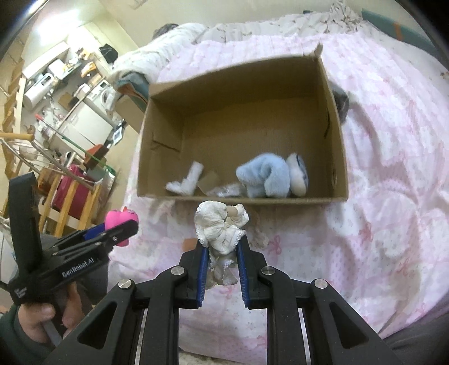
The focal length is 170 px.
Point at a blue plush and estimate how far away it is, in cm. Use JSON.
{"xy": [265, 176], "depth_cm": 19.8}
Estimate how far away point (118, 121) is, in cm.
224.2
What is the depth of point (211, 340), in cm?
17.0
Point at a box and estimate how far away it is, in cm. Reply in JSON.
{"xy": [223, 117], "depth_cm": 30.2}
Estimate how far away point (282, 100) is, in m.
0.255
